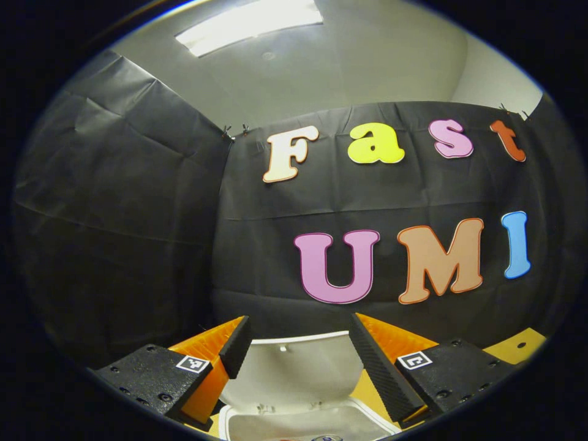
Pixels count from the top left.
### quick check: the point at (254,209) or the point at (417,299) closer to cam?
the point at (417,299)

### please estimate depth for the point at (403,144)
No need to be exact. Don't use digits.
sixty-three centimetres

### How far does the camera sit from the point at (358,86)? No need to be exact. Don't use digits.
one hundred forty-three centimetres

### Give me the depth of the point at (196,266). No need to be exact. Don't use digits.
seventy centimetres

